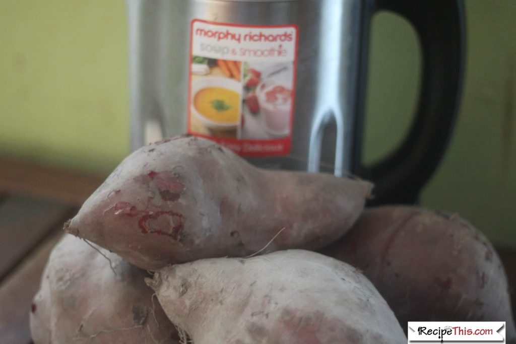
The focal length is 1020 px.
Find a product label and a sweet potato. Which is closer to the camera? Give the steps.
Product label: at (243, 86), depth: about 61.7 cm
Sweet potato: at (211, 207), depth: about 54.4 cm
Compare the depths: 54.4 < 61.7
Closer to the camera: sweet potato
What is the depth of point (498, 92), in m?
0.734
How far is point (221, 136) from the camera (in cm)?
63.0
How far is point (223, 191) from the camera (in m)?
0.551
